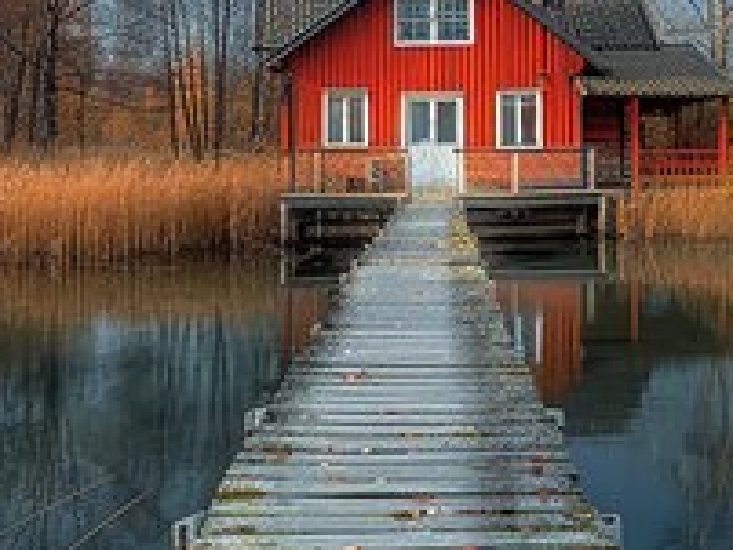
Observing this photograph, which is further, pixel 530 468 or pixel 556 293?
pixel 556 293

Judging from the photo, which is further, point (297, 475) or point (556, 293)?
point (556, 293)

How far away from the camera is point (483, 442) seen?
711 centimetres

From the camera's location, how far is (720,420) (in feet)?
36.1

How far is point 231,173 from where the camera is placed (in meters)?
26.0

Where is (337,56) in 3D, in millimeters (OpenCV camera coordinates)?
(-632, -4779, 27930)

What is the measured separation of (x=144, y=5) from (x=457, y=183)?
795 inches

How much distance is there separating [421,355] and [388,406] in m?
1.59

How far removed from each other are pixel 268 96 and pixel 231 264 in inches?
1062

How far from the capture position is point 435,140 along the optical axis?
92.3 feet

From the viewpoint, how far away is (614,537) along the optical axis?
5.69 m

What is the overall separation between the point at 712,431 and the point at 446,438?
13.9 feet

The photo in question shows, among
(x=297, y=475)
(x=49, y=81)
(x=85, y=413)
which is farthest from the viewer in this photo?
(x=49, y=81)

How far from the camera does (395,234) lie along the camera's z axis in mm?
17816

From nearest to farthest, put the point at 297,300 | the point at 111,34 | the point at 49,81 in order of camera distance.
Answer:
the point at 297,300 < the point at 49,81 < the point at 111,34

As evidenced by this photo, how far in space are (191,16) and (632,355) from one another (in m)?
33.9

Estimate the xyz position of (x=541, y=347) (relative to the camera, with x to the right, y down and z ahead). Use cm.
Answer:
(199, 82, 1460)

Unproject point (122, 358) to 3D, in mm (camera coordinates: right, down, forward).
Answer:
(-2644, 902, 14075)

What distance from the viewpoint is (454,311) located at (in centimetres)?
1135

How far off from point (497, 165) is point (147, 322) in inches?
485

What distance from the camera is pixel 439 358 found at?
9.35 meters

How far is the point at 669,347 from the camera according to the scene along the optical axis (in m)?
14.4
